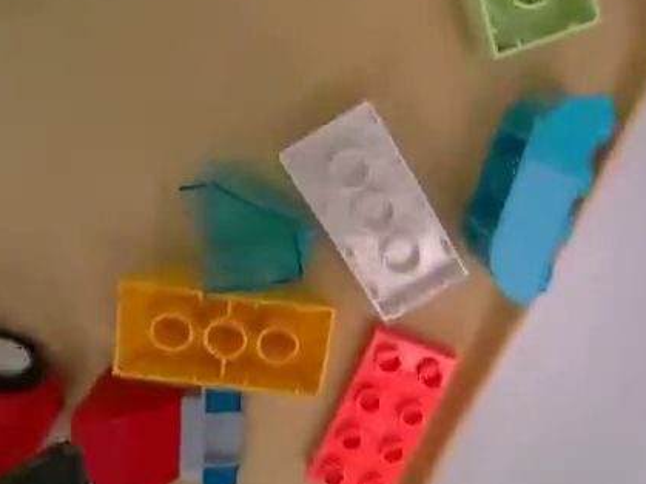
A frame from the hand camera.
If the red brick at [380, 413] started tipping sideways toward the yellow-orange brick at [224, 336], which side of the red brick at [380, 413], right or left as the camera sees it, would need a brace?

Left.

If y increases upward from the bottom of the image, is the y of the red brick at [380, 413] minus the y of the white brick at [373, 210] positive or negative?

Negative.

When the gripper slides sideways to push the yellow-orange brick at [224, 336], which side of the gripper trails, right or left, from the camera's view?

Right.

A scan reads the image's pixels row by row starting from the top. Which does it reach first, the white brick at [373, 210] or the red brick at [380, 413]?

The white brick.

